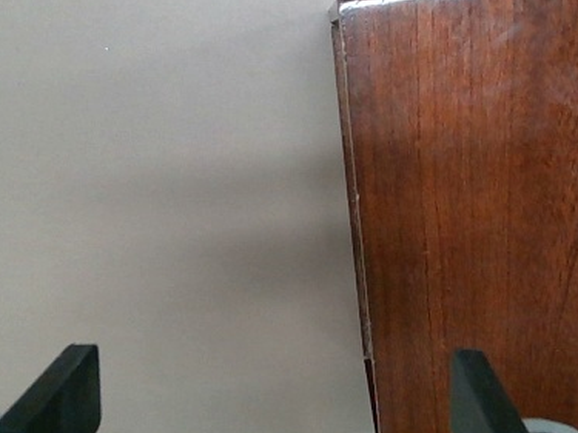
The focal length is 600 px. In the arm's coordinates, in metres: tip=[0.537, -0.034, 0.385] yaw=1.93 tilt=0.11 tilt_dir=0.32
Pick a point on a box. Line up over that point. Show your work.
Box: at (571, 224)
Spot straight below the gripper: (304, 121)
Error right in the image ≈ 0.160 m
Error up in the image ≈ -0.029 m
Image right, in the arm's axes = (cos(yaw), sin(yaw)) = (cos(1.93), sin(1.93)) = (-0.352, 0.936)
Image up, in the arm's axes = (-sin(yaw), cos(yaw)) = (-0.936, -0.352)
Move = error right * image right + error up * image up = 0.160 * (-0.352, 0.936) + (-0.029) * (-0.936, -0.352) = (-0.029, 0.160) m
New position = tip + move = (0.537, -0.034) + (-0.029, 0.160) = (0.508, 0.126) m
Distance to move = sqrt((-0.029)^2 + 0.160^2) = 0.163 m
Lined up already (within 0.02 m)? 0.163 >= 0.02, so no
